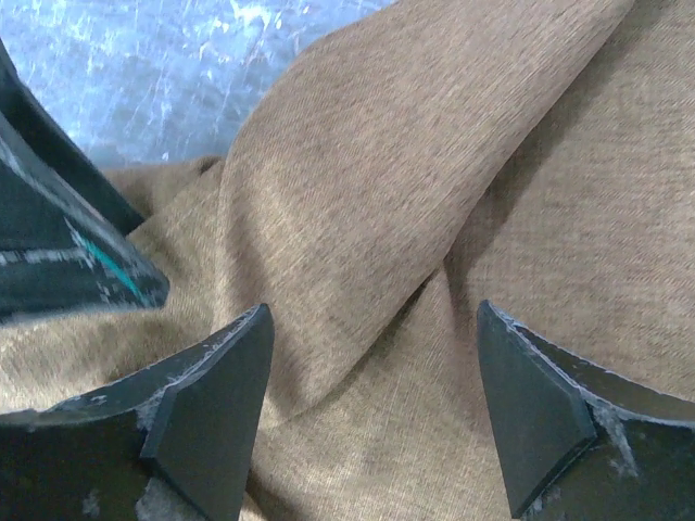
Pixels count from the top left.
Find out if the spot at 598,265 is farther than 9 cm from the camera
yes
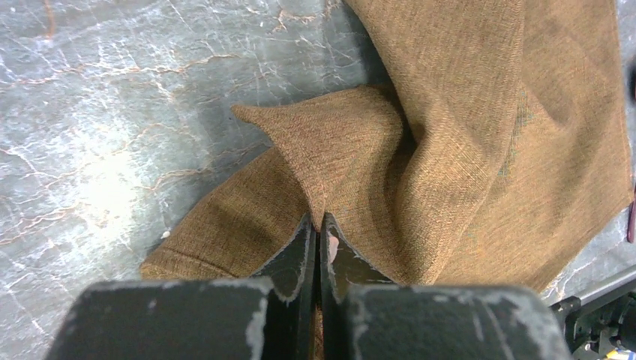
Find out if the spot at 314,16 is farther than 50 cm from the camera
no
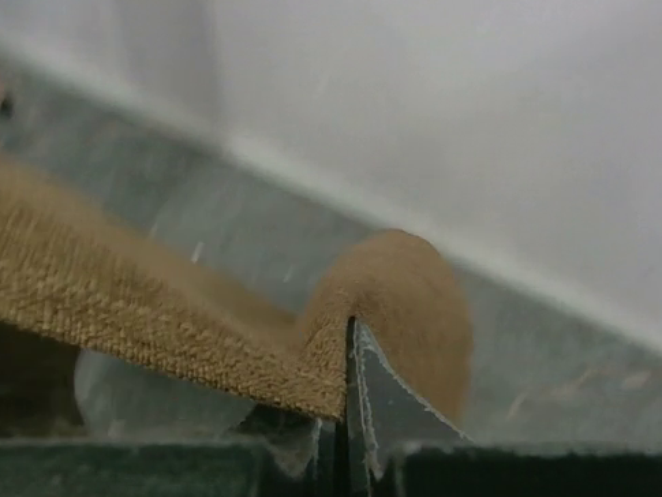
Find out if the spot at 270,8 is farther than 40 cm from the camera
yes
